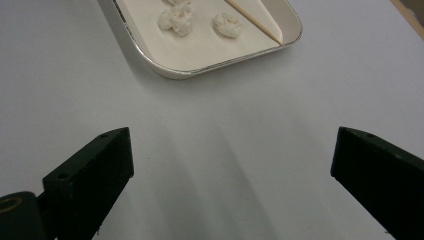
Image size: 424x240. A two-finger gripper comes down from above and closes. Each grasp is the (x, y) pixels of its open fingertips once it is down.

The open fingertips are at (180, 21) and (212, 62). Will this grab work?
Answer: No

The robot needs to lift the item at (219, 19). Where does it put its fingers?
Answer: [[211, 46], [240, 16]]

